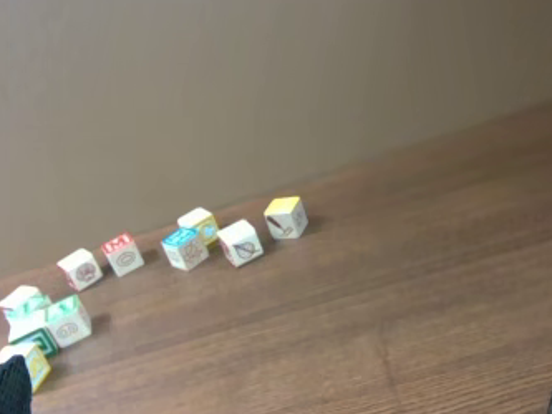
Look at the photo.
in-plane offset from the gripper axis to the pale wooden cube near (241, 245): left by 48 mm, then down by 184 mm
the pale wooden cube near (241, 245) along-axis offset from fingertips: 371 mm
